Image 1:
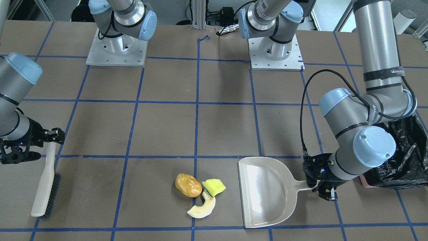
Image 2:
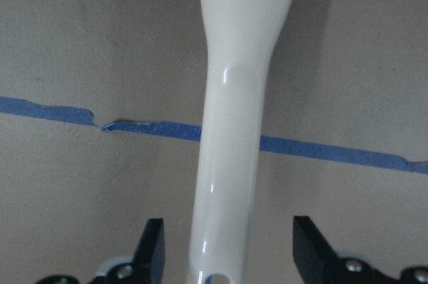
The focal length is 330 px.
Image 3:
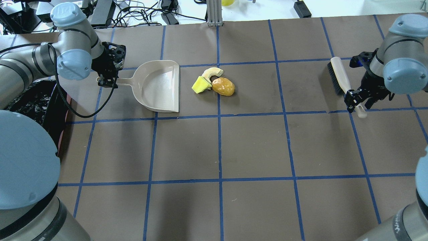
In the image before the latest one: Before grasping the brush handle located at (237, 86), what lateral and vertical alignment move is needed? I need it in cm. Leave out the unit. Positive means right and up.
[+0.2, +7.2]

